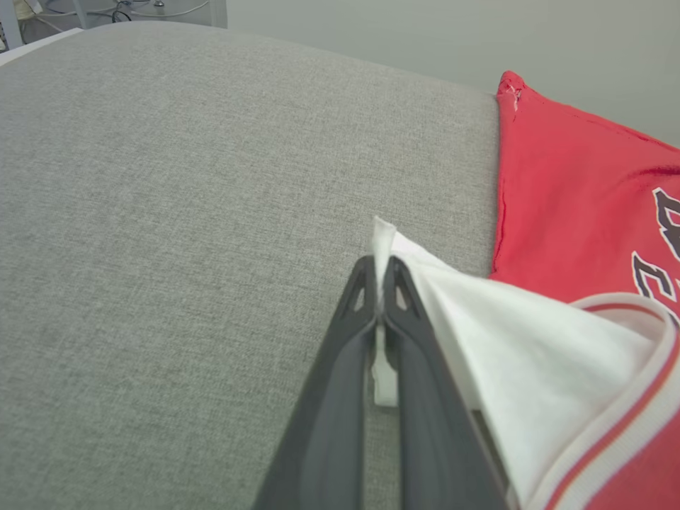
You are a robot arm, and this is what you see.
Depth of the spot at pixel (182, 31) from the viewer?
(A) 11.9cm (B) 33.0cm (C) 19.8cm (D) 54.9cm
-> (B)
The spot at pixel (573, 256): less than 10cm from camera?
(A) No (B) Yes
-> (A)
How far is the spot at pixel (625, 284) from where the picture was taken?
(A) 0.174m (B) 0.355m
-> (A)
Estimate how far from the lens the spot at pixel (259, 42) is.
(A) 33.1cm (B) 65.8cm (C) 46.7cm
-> (A)
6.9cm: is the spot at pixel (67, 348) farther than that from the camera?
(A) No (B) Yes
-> (B)
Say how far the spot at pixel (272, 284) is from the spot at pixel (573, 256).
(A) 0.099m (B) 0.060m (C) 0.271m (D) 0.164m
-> (D)
